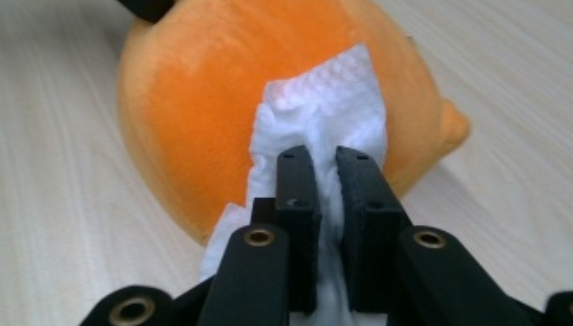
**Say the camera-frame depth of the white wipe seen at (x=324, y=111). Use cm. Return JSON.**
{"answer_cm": 10.4}

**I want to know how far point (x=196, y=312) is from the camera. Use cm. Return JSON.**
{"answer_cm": 6.4}

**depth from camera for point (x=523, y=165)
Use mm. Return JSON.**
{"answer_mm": 206}

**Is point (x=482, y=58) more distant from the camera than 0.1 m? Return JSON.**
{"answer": true}

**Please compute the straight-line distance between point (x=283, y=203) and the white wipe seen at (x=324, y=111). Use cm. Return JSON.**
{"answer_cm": 3.8}

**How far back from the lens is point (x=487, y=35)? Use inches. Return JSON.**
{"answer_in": 10.6}

